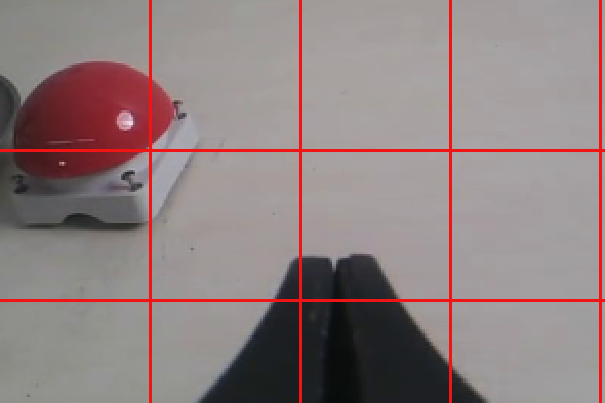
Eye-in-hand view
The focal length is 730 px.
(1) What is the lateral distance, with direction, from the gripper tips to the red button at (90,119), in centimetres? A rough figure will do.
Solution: 13 cm left
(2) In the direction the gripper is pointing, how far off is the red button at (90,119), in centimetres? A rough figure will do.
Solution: ~28 cm
